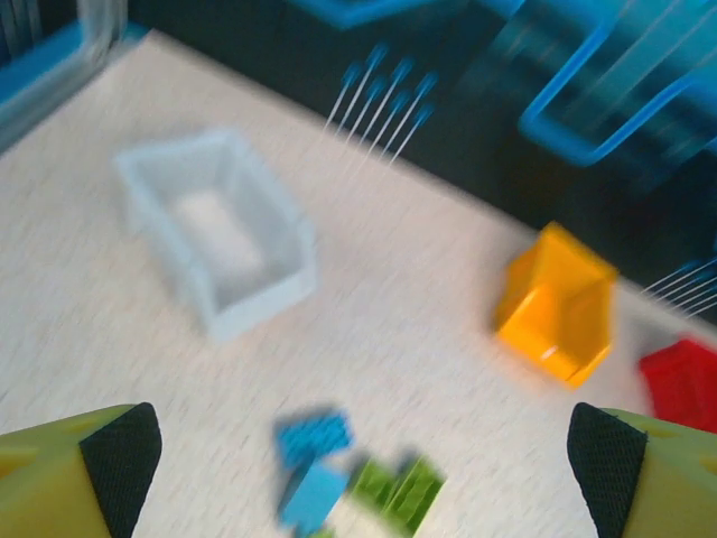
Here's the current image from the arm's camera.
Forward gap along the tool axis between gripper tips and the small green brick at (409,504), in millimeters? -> I'd say 171 millimeters.
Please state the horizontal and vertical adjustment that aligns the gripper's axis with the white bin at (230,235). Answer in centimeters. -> The sideways and vertical offset from the gripper's axis to the white bin at (230,235) is 14.5 centimeters left and 10.8 centimeters down.
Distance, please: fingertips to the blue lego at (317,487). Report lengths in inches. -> That's about 10.7 inches.
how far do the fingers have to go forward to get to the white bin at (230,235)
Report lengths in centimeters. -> Around 36.0 centimeters forward.
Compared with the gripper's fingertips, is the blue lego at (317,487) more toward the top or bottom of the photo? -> The blue lego at (317,487) is closer to the bottom edge than the gripper's fingertips.
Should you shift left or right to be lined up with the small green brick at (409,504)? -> Right, judging by the image.
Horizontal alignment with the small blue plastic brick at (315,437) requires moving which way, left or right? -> The answer is left.
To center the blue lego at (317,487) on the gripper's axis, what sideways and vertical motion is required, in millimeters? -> The sideways and vertical offset from the gripper's axis to the blue lego at (317,487) is 35 millimeters left and 225 millimeters down.
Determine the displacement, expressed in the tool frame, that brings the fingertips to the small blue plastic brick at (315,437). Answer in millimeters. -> It's 42 millimeters left, 223 millimeters down and 196 millimeters forward.
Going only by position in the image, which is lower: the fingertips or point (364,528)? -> In the image, point (364,528) appears lower than the fingertips.
